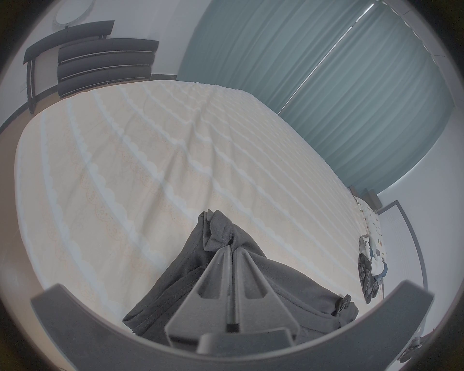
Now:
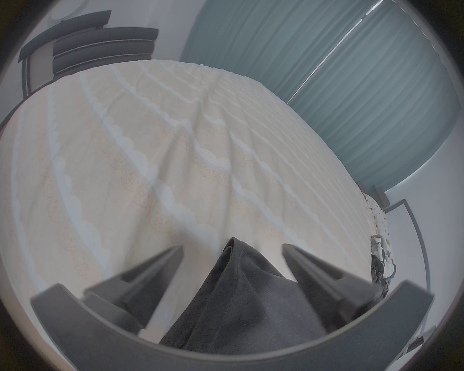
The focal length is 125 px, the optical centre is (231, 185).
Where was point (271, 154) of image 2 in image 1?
[249, 162]
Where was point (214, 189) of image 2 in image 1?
[200, 187]
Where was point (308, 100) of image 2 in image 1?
[299, 109]
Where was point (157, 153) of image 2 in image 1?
[163, 163]
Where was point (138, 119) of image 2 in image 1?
[147, 138]
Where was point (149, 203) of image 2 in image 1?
[159, 193]
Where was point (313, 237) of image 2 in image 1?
[281, 227]
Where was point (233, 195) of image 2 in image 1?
[213, 191]
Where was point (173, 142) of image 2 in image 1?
[173, 156]
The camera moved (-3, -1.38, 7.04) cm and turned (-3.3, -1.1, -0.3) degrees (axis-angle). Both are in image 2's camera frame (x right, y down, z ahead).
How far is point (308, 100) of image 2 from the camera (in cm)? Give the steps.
Match in image 1: (299, 109)
Lens distortion: too large to triangulate
Depth by eye: about 103.5 cm
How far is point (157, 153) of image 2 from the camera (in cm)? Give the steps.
Match in image 1: (163, 163)
Lens distortion: too large to triangulate
Depth by eye: about 12.6 cm
